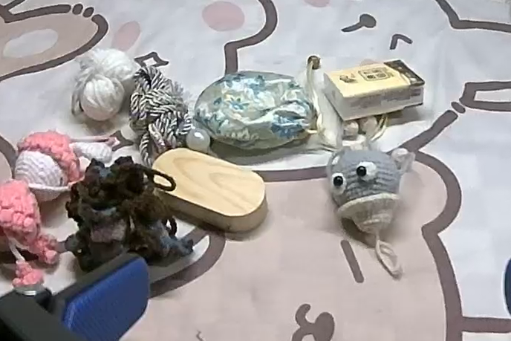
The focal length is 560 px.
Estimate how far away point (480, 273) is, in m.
0.387
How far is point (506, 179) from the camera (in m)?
0.445
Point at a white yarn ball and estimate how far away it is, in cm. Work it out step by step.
Pixel: (102, 87)
Endpoints: (97, 121), (111, 48)
Size in pixels = sqrt((111 - 97)^2 + (121 - 48)^2) = 74 px
Actual size: about 6.3 cm
Depth = focal length * actual size / size in pixels = 560 * 6.3 / 74 = 47.7 cm
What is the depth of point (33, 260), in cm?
36.8
